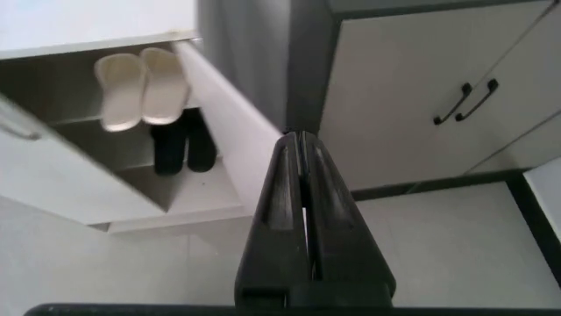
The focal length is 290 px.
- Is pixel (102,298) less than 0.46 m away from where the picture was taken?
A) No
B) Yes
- A)
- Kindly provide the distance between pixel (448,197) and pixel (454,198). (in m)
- 0.024 m
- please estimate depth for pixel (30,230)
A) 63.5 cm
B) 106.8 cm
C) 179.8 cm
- B)
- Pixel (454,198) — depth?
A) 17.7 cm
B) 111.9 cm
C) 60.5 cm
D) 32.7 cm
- B)
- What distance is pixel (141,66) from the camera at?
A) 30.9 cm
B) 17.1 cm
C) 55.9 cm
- C)
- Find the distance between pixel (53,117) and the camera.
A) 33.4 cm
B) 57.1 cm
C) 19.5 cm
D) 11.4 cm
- B)
